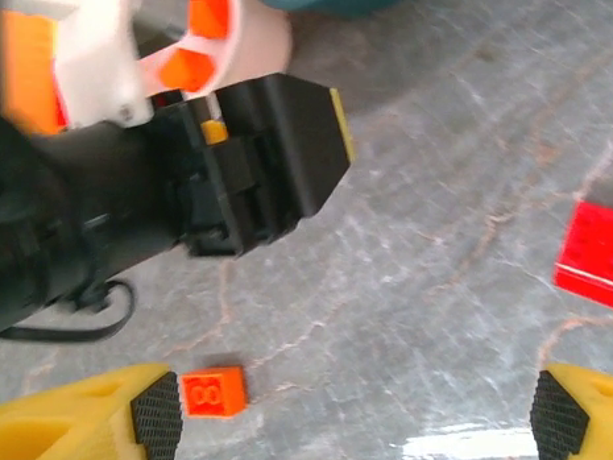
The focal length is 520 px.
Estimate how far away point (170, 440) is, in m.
0.090
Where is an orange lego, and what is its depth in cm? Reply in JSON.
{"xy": [214, 392], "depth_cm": 38.4}
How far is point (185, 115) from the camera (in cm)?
18.3
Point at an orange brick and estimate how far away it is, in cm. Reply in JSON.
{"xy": [208, 0], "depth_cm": 36.9}
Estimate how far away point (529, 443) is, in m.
0.276
